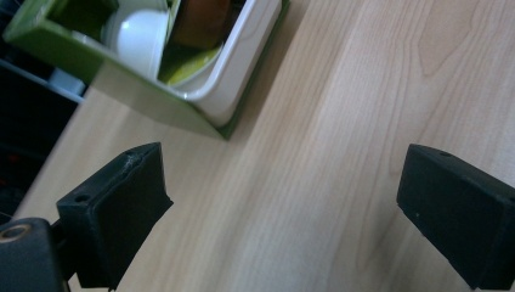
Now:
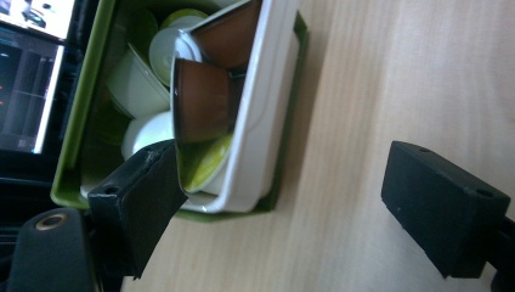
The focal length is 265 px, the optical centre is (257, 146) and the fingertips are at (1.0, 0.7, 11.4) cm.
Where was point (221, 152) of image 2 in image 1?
[205, 60]
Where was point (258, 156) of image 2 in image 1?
[240, 66]
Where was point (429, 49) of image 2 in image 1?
[382, 26]
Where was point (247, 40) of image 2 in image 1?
out of view
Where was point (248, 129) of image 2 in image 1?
[241, 38]
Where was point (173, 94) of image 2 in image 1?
out of view
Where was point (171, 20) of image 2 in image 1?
out of view
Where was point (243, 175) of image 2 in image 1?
[225, 75]
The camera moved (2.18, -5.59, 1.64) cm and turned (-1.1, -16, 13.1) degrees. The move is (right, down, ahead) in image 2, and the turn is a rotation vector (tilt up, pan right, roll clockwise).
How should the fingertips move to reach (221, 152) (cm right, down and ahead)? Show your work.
In image 1: (205, 60)
Lens distortion: small
With the camera's turn undone = (205, 60) rotated by (1.1, 16, -13.1) degrees = (261, 62)
Shift in y = 62 − 152 = -90 px
Pixels from centre = 62 − 146 = -84 px
Depth = (focal length × move down − pixels from centre × move ahead) / shift = (265 × (-5.59) − (-84) × 1.64) / (-90) = (-1481.35 − (-137.76)) / (-90) = -1343.59 / (-90) = 14.9 cm
Right of the camera = (x − centre x) × depth / focal length = (221 − 257) × 14.9 / 265 = -2.0 cm
Down from the camera = (y − centre y) × depth / focal length = (152 − 146) × 14.9 / 265 = 0.3 cm
From the fingertips = (right, down, depth) − fingertips = (-2.0, 0.3, 14.9) − (1.0, 0.7, 11.4) = (-3.0, -0.4, 3.5) cm
Between the fingers? no
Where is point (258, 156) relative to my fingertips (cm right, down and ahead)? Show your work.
In image 1: (240, 66)
Lens distortion: small
With the camera's turn undone = (240, 66) rotated by (1.1, 16, -13.1) degrees = (295, 57)
Shift in y = 57 − 156 = -99 px
Pixels from centre = 57 − 146 = -89 px
Depth = (focal length × move down − pixels from centre × move ahead) / shift = (265 × (-5.59) − (-89) × 1.64) / (-99) = (-1481.35 − (-145.96)) / (-99) = -1335.39 / (-99) = 13.5 cm
Right of the camera = (x − centre x) × depth / focal length = (258 − 257) × 13.5 / 265 = 0.1 cm
Down from the camera = (y − centre y) × depth / focal length = (156 − 146) × 13.5 / 265 = 0.5 cm
From the fingertips = (right, down, depth) − fingertips = (0.1, 0.5, 13.5) − (1.0, 0.7, 11.4) = (-0.9, -0.2, 2.1) cm
Between the fingers? no
